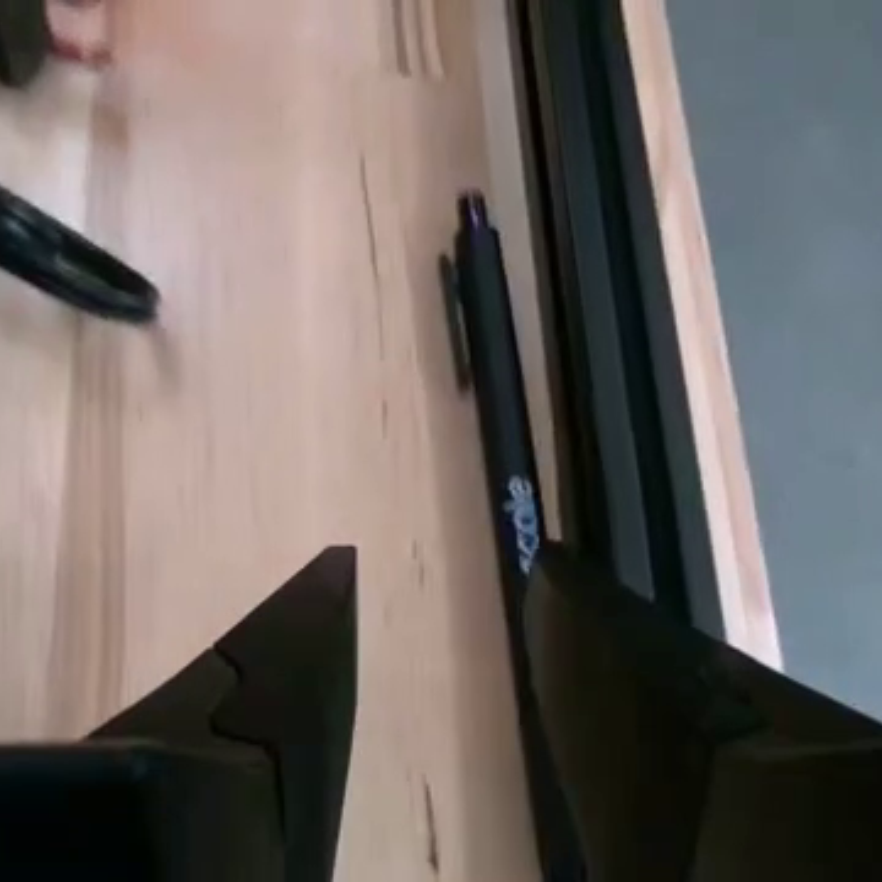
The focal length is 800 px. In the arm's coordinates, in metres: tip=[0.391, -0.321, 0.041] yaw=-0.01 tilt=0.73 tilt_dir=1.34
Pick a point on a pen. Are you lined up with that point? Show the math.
Pen: pixel (474, 273)
Where the gripper would land if it went straight down: (387, 617)
Error right in the image ≈ 0.017 m
Error up in the image ≈ 0.073 m
Image right, in the arm's axes = (cos(yaw), sin(yaw)) = (cos(-0.01), sin(-0.01)) = (1.000, -0.010)
Image up, in the arm's axes = (-sin(yaw), cos(yaw)) = (0.010, 1.000)
Move = error right · image right + error up · image up = 0.017 · (1.000, -0.010) + 0.073 · (0.010, 1.000) = (0.018, 0.073) m
New position = tip + move = (0.391, -0.321) + (0.018, 0.073) = (0.409, -0.248) m
Length of the move = √(0.018² + 0.073²) = 0.075 m
Lined up (within 0.02 m)? 0.075 ≥ 0.02, so no
